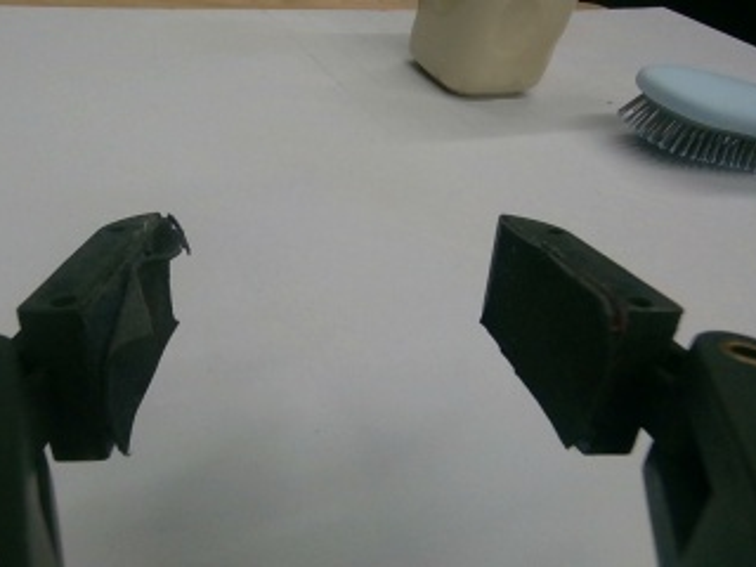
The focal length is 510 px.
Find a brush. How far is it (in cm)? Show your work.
Location: (709, 116)
Edge pixels: (703, 161), (725, 76)
Size in the image = √((725 - 703)² + (161 - 76)²) = 88 px
Physical size ≈ 5.4 cm
Distance = focal length · physical size / size in the image = 510 · 5.4 / 88 = 31.3 cm
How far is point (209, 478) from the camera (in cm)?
13.7
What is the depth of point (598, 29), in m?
0.54
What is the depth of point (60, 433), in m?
0.08
